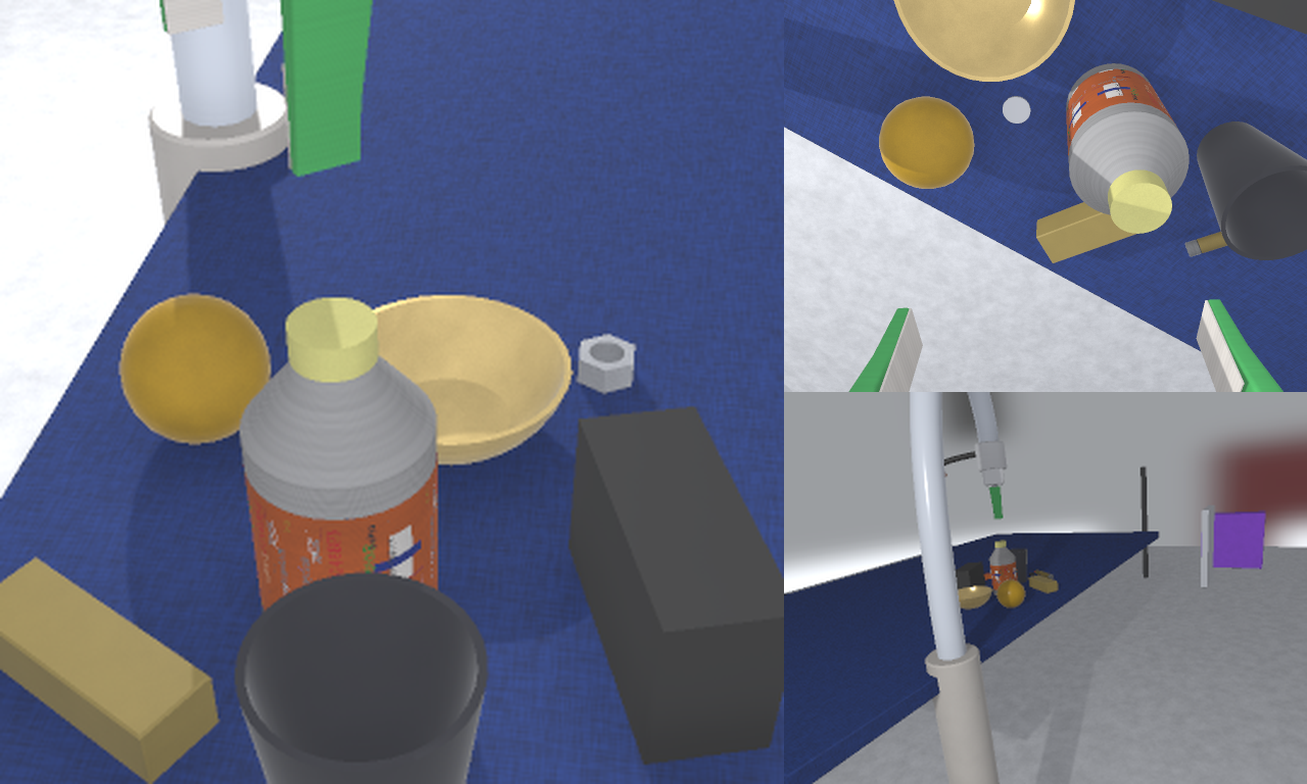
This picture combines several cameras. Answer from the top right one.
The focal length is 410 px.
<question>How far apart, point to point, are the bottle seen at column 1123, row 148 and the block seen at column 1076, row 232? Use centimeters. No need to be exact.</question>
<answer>It comes to 15 cm.</answer>
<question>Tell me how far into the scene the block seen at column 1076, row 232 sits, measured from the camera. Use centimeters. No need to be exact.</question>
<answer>The depth is 35 cm.</answer>
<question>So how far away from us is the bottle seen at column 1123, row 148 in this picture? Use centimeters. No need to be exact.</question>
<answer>It's 21 cm away.</answer>
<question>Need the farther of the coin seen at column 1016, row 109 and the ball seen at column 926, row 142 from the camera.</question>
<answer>The coin is further.</answer>
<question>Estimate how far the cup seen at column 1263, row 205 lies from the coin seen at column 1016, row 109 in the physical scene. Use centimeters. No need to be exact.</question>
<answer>20 cm or so.</answer>
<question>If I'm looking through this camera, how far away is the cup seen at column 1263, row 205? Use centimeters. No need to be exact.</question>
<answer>31 cm, roughly.</answer>
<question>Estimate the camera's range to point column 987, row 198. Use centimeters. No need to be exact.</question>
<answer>I'd say 37 cm.</answer>
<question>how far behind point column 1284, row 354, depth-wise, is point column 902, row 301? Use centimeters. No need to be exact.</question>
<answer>Point column 902, row 301 is 108 cm farther back.</answer>
